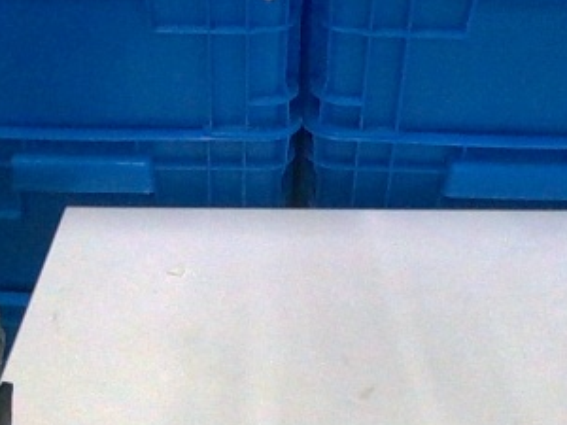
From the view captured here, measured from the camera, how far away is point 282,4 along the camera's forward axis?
0.495 metres

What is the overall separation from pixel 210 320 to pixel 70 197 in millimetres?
169

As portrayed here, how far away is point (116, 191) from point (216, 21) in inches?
5.76

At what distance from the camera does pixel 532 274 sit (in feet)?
1.680

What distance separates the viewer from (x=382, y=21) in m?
0.505

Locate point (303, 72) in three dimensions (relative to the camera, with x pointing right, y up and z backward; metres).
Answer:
(0.014, 0.103, -0.556)

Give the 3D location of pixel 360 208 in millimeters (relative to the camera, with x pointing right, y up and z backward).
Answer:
(58, 4, -591)

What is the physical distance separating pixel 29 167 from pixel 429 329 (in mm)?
297

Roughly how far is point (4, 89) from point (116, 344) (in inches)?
7.90

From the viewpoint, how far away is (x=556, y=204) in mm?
585

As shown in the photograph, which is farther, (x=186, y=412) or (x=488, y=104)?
(x=488, y=104)

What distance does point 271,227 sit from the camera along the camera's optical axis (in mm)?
543

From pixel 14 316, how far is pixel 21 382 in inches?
8.26

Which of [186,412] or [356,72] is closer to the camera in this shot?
[186,412]

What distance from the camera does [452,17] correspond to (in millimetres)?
501

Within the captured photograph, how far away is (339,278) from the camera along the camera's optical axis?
1.655 ft

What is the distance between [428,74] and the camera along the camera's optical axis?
52.7 centimetres

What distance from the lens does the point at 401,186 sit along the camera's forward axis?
0.578 metres

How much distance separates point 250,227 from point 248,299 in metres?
0.072

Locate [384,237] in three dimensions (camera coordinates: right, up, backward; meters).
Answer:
(0.070, -0.016, -0.538)
